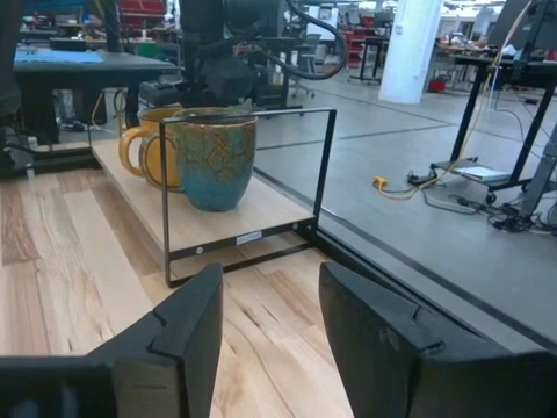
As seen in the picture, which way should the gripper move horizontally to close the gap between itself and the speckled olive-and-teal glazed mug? left
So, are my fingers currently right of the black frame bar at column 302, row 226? No.
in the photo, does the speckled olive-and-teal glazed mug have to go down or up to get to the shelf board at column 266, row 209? down
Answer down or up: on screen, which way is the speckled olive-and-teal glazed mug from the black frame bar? up
